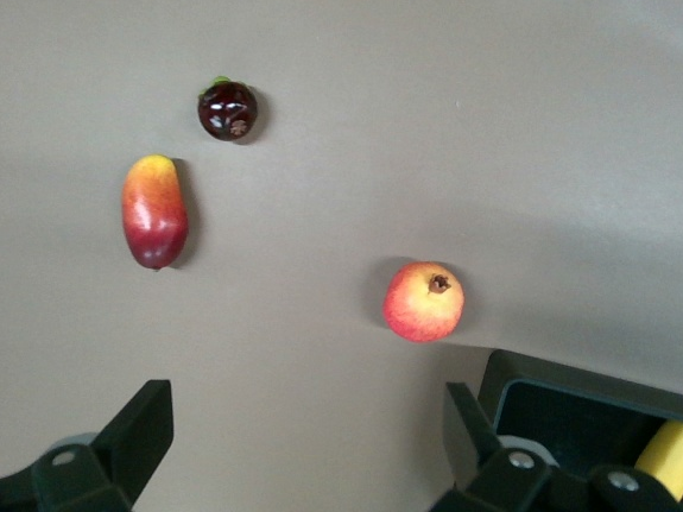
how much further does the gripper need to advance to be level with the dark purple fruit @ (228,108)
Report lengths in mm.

Around 306 millimetres to go.

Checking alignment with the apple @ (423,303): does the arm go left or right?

Pretty sure it's right.

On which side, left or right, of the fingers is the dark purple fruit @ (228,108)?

I'm going with left.

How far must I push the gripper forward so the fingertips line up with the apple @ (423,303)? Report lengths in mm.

Approximately 257 millimetres.

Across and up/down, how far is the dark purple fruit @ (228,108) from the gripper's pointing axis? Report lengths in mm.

Move the gripper 97 millimetres left and 158 millimetres up.

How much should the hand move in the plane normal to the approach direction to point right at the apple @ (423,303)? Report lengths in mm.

To center the apple @ (423,303) on the tool axis, the gripper moves 90 millimetres right and 26 millimetres down.

